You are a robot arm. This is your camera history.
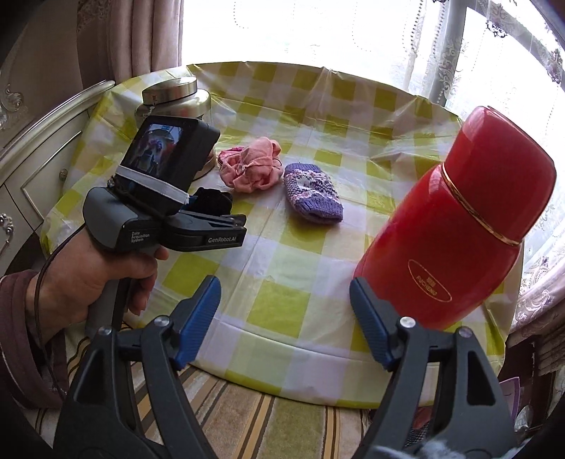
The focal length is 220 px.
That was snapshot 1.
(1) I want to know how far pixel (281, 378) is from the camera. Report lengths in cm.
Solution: 17
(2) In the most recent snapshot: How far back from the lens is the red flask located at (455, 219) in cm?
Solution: 11
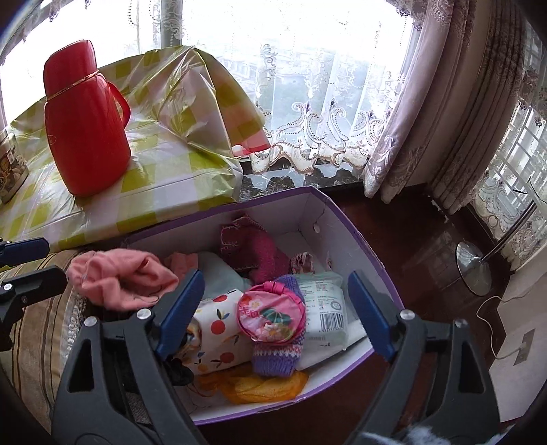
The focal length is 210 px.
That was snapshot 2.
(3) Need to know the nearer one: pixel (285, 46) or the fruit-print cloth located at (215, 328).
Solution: fruit-print cloth located at (215, 328)
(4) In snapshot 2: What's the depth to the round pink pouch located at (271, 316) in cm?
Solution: 20
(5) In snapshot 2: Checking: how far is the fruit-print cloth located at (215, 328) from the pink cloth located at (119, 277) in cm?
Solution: 11
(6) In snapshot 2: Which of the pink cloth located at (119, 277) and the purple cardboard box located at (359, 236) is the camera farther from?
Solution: purple cardboard box
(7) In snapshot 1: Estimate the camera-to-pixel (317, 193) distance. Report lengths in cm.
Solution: 30
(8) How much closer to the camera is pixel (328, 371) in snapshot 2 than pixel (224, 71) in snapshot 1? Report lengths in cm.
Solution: 30
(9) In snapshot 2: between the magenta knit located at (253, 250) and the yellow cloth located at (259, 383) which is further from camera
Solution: magenta knit
